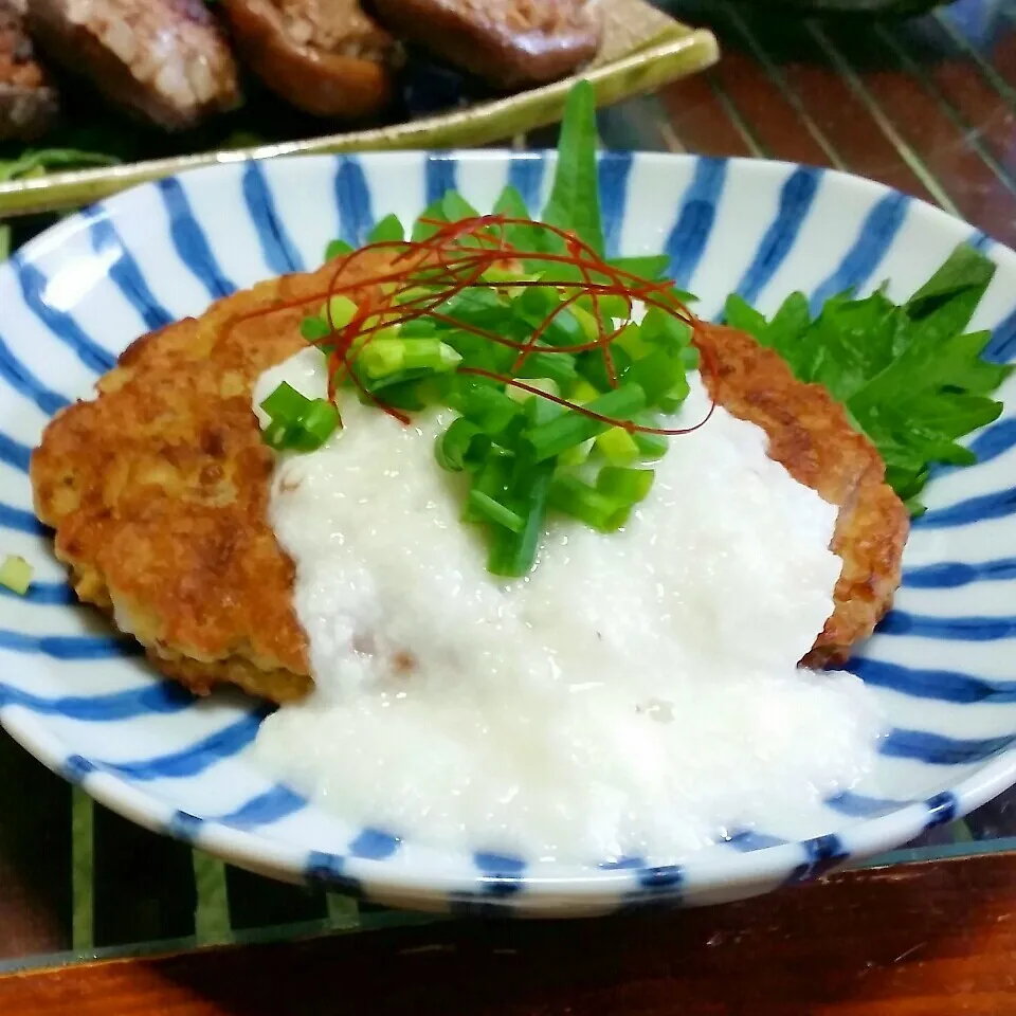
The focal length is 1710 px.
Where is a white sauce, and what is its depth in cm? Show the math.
Position in the image: (560, 651)
Edges: (297, 613), (873, 702)
Apparent span = √((873 - 297)² + (702 - 613)²) = 583 px
Real span ≈ 7.5 cm
Distance = focal length · real span / apparent span = 1710 · 7.5 / 583 = 22.0 cm
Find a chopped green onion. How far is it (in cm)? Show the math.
Position in the image: (582, 423)
Edges: (530, 449), (643, 393)
Apparent span = √((643 - 530)² + (449 - 393)²) = 126 px
Real span ≈ 1.7 cm
Distance = focal length · real span / apparent span = 1710 · 1.7 / 126 = 23.1 cm
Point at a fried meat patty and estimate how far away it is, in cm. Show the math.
Position in the image: (210, 491)
Edges: (38, 497), (883, 472)
Apparent span = √((883 - 38)² + (497 - 472)²) = 845 px
Real span ≈ 11.8 cm
Distance = focal length · real span / apparent span = 1710 · 11.8 / 845 = 23.9 cm
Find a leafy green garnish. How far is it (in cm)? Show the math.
Position in the image: (897, 364)
Edges: (730, 296), (999, 411)
Apparent span = √((999 - 730)² + (411 - 296)²) = 293 px
Real span ≈ 4.7 cm
Distance = focal length · real span / apparent span = 1710 · 4.7 / 293 = 27.4 cm
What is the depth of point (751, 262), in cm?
30.5
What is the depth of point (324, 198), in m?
0.31
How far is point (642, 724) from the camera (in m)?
0.21
